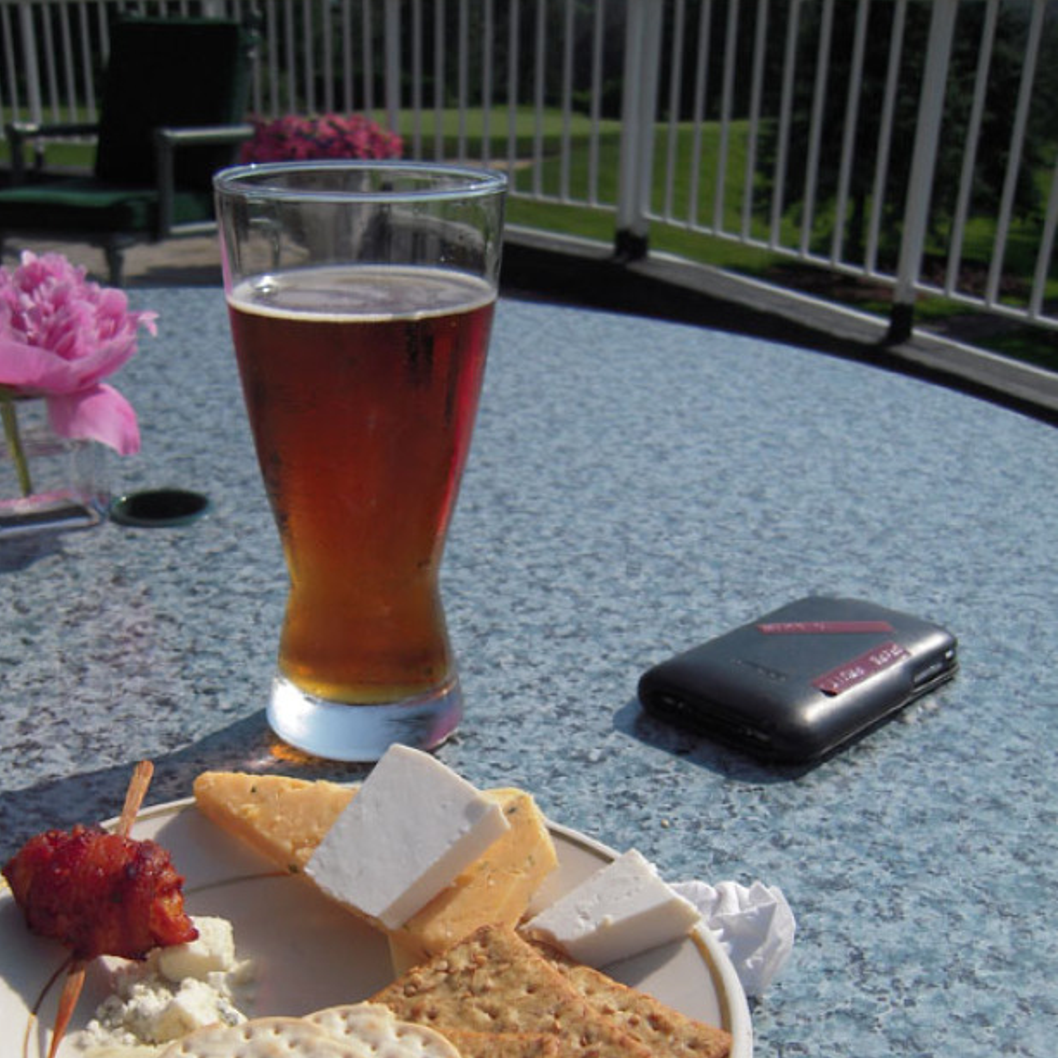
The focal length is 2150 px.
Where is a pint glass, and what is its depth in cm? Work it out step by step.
Location: (359, 425)
Edge pixels: (359, 166), (365, 756)
Span in pixels = sqrt((365 - 359)^2 + (756 - 166)^2) = 590 px
Physical span ≈ 17.1 cm
Distance from the camera = focal length * physical span / span in pixels = 2150 * 17.1 / 590 = 62.3 cm
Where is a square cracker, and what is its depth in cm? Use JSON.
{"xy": [527, 1005], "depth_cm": 46.8}
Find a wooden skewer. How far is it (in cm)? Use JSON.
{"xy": [81, 965], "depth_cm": 49.5}
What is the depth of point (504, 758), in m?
0.650
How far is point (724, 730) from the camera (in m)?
0.659
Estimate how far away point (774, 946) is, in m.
0.526
